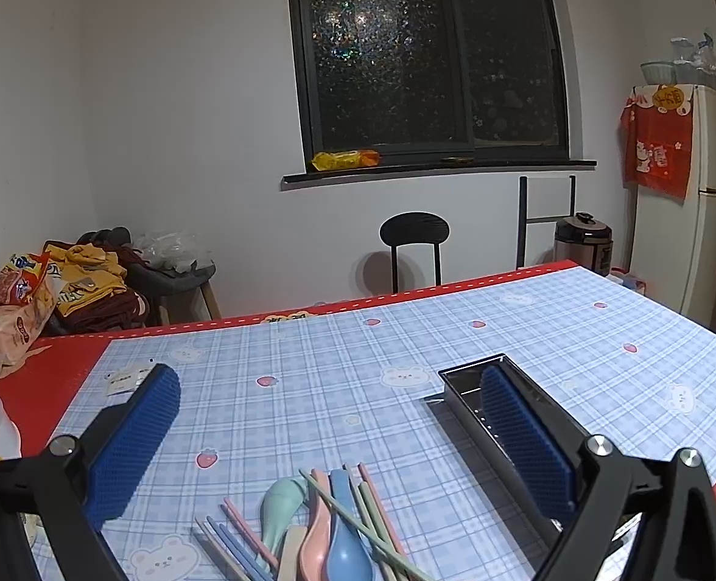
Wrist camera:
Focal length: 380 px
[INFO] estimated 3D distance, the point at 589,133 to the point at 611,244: 2 feet
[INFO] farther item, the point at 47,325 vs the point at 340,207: the point at 340,207
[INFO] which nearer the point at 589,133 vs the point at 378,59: the point at 378,59
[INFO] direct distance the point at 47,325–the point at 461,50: 6 feet
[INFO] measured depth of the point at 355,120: 5 feet
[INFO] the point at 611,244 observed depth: 4 feet
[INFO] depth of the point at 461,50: 5 feet
